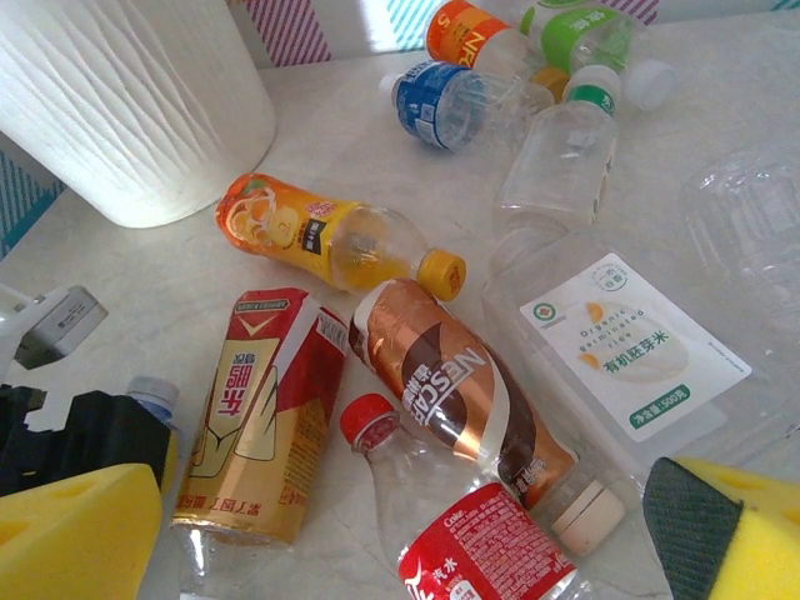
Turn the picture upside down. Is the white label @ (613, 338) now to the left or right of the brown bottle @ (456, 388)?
left

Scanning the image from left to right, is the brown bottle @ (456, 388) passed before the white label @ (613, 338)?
yes

